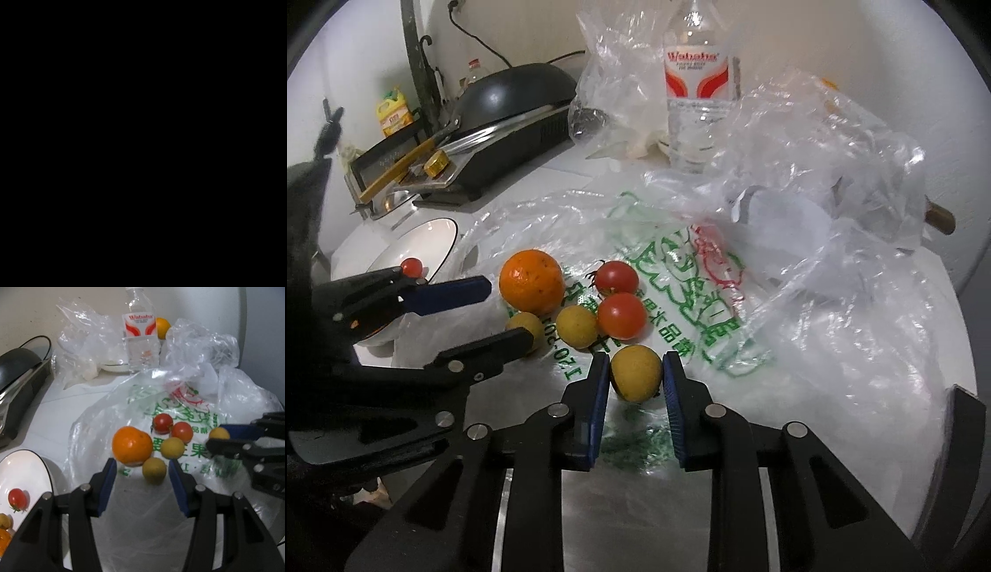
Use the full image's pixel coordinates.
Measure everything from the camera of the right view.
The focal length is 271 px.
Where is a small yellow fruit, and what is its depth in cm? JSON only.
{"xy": [636, 373], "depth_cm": 10.8}
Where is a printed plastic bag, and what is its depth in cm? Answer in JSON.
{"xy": [727, 281], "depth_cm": 15.8}
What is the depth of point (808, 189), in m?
0.125
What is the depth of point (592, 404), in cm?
8.5
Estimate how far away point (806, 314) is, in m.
0.127
